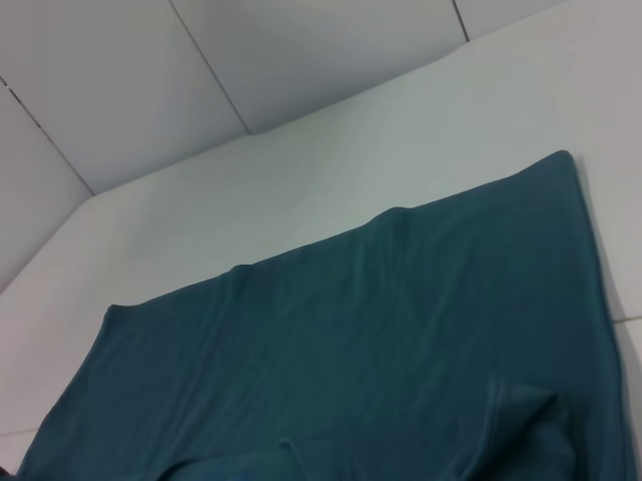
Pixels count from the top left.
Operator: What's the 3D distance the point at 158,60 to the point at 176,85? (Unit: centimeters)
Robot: About 4.8 cm.
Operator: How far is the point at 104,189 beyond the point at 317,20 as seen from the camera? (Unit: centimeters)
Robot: About 31.7 cm.
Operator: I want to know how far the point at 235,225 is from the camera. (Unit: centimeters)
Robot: About 77.8 cm.
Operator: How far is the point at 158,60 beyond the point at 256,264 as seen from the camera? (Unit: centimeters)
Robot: About 36.0 cm.
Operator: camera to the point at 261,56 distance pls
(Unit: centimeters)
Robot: About 97.5 cm.
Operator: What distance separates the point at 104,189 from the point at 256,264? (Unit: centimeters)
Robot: About 69.3 cm.
